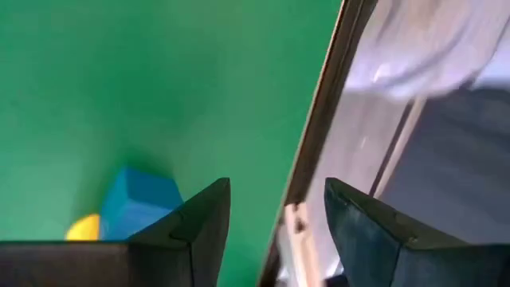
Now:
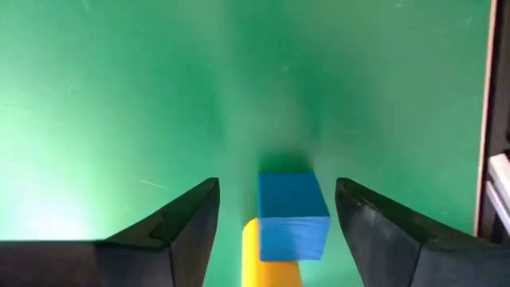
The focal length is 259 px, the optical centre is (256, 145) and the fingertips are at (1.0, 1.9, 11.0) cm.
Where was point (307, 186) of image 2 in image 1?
[167, 187]
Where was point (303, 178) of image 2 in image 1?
[162, 180]
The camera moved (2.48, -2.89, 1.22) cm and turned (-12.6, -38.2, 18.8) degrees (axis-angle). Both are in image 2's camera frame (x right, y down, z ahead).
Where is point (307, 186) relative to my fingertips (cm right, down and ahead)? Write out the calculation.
In image 1: (167, 187)
Lens distortion: small
Without the rotation = (167, 187) rotated by (12.6, 38.2, -18.8) degrees = (353, 126)
Disparity in y = 126 - 186 = -60 px
Pixels from centre = 126 - 145 = -19 px
Depth = (focal length * move down - pixels from centre * move ahead) / disparity = (259 * (-2.89) - (-19) * 1.22) / (-60) = (-748.51 - (-23.18)) / (-60) = -725.33 / (-60) = 12.1 cm
Right of the camera = (x - centre x) * depth / focal length = (307 - 256) * 12.1 / 259 = 2.4 cm
Down from the camera = (y - centre y) * depth / focal length = (186 - 145) * 12.1 / 259 = 1.9 cm
From the fingertips = (right, down, depth) - fingertips = (2.4, 1.9, 12.1) - (1.0, 1.9, 11.0) = (1.4, 0.0, 1.1) cm
If I closed now, would that point be between the fingertips? maybe
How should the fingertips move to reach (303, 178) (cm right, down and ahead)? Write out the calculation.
In image 1: (162, 180)
Lens distortion: small
Without the rotation = (162, 180) rotated by (12.6, 38.2, -18.8) degrees = (346, 121)
Disparity in y = 121 - 178 = -57 px
Pixels from centre = 121 - 145 = -24 px
Depth = (focal length * move down - pixels from centre * move ahead) / disparity = (259 * (-2.89) - (-24) * 1.22) / (-57) = (-748.51 - (-29.28)) / (-57) = -719.23 / (-57) = 12.6 cm
Right of the camera = (x - centre x) * depth / focal length = (303 - 256) * 12.6 / 259 = 2.3 cm
Down from the camera = (y - centre y) * depth / focal length = (178 - 145) * 12.6 / 259 = 1.6 cm
From the fingertips = (right, down, depth) - fingertips = (2.3, 1.6, 12.6) - (1.0, 1.9, 11.0) = (1.3, -0.3, 1.6) cm
If I closed now, would that point be between the fingertips? no
